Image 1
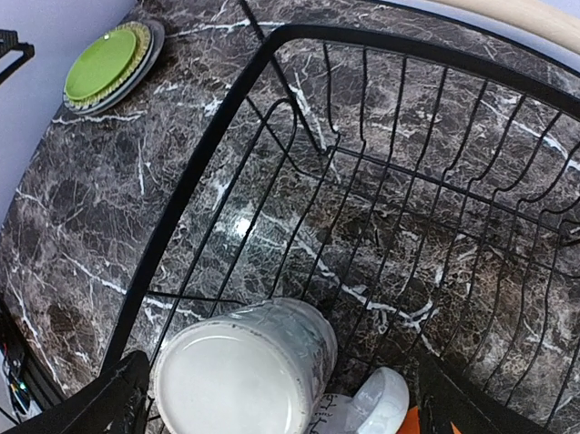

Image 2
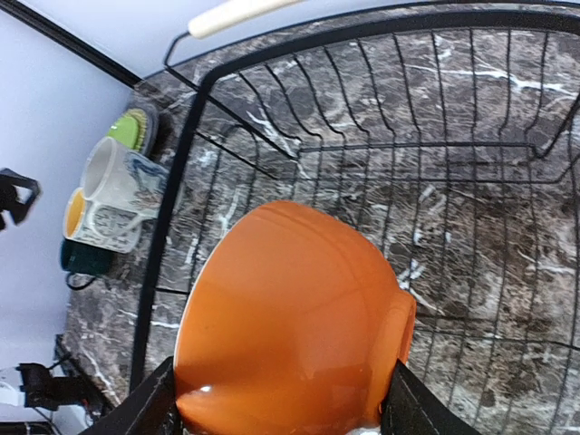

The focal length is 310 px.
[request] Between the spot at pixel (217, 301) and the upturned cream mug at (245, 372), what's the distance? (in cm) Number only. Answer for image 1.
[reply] 17.4
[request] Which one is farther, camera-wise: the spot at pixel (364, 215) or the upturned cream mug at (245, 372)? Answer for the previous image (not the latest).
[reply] spot at pixel (364, 215)
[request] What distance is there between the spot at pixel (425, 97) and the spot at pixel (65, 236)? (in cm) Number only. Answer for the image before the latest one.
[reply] 51.7
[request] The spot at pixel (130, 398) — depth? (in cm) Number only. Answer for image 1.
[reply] 7.8
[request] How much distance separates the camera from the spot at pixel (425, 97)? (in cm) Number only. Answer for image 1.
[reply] 30.6
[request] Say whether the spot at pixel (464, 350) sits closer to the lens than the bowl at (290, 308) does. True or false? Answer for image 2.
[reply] false
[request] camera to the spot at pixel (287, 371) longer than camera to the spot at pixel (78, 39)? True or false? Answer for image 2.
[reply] false
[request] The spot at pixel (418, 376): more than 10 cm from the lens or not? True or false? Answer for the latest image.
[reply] true
